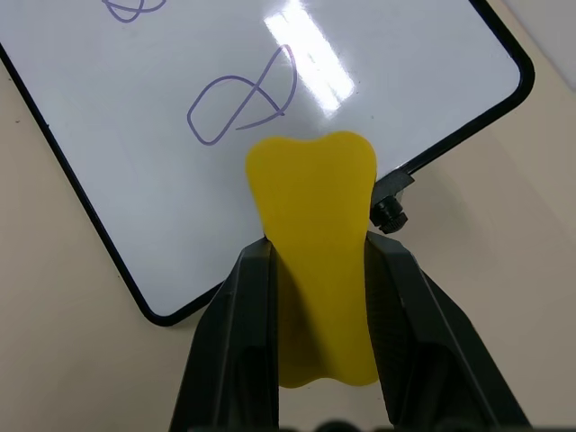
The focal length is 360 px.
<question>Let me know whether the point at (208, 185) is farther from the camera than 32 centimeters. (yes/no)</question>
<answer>No</answer>
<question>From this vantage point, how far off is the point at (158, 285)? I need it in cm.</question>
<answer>About 17.5 centimeters</answer>
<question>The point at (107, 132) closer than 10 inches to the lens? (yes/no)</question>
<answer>Yes</answer>
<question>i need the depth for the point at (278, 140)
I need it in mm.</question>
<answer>About 92 millimeters</answer>
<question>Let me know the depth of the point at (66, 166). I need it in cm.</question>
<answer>About 17.9 centimeters</answer>
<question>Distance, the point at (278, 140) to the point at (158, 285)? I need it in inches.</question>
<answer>About 4.6 inches</answer>
